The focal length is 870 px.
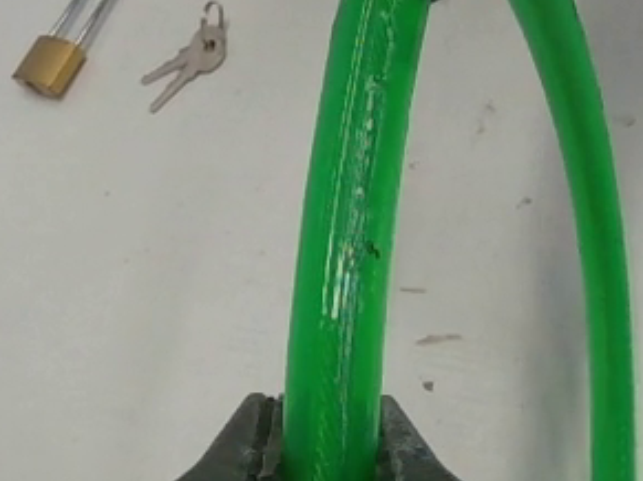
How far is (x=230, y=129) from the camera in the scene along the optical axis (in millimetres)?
372

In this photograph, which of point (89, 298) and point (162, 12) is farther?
point (162, 12)

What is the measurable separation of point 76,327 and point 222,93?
0.118 meters

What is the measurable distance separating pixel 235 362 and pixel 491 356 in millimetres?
97

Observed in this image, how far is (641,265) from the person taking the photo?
0.896 feet

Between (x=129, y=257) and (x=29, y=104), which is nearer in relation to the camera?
(x=129, y=257)

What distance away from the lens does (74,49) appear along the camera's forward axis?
0.423 m

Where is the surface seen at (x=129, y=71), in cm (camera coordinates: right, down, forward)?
(-9.0, -7.9, 41.5)

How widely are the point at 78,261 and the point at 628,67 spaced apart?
23.5cm

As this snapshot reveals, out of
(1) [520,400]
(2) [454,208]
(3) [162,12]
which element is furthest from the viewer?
(3) [162,12]

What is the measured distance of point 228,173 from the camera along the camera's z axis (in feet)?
1.189

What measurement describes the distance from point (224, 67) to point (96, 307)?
119 millimetres

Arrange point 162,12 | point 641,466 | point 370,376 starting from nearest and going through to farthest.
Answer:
point 370,376 < point 641,466 < point 162,12

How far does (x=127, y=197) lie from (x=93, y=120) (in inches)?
2.06

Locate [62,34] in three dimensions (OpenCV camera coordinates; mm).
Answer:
(-127, -101, 436)

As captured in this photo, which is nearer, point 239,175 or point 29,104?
point 239,175

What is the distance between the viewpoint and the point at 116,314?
1.167ft

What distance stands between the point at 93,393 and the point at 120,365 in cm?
1.6

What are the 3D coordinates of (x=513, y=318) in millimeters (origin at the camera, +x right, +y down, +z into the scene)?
(63, 26, 284)

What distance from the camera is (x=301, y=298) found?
0.112 meters

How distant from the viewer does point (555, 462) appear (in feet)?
0.847

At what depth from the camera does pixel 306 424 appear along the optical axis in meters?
0.108

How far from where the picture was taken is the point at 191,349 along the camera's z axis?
1.091 feet
